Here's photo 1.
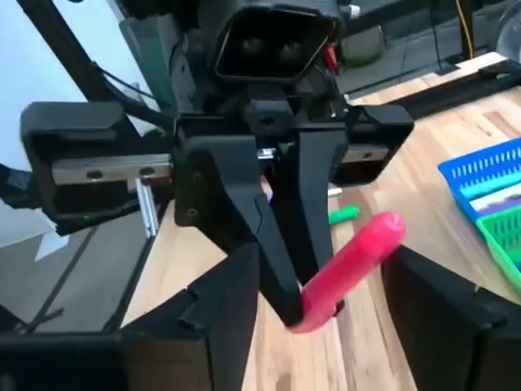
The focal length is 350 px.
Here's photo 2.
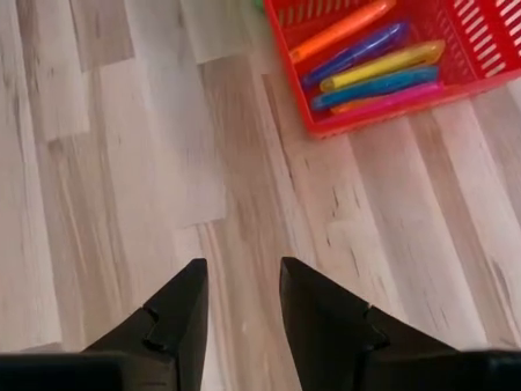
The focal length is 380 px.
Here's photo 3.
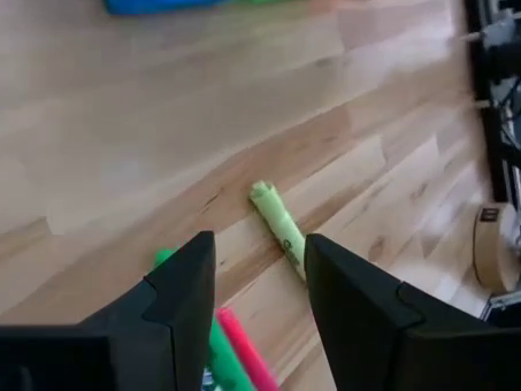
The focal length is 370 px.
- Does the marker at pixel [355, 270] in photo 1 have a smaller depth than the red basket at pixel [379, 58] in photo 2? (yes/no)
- yes
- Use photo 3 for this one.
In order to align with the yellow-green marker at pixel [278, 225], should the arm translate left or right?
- right
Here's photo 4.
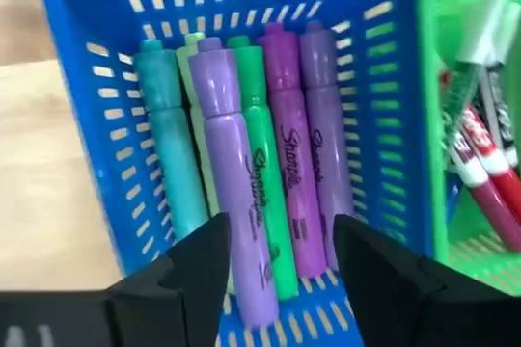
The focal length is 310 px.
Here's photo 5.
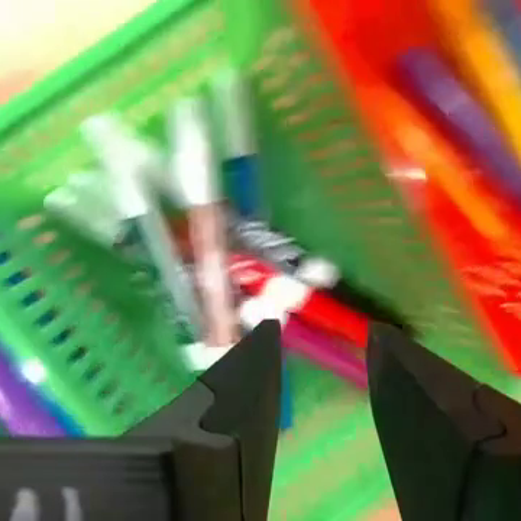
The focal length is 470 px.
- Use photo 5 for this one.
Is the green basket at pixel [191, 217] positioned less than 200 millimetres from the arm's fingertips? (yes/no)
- yes
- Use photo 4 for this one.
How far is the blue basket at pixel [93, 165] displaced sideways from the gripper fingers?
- 59 millimetres left
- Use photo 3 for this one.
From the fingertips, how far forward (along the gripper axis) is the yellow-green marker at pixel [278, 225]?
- 146 millimetres
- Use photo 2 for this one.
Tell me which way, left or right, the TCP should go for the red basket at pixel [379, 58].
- right
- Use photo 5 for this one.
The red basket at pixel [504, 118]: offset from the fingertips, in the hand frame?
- 67 millimetres right, then 48 millimetres up, then 80 millimetres forward
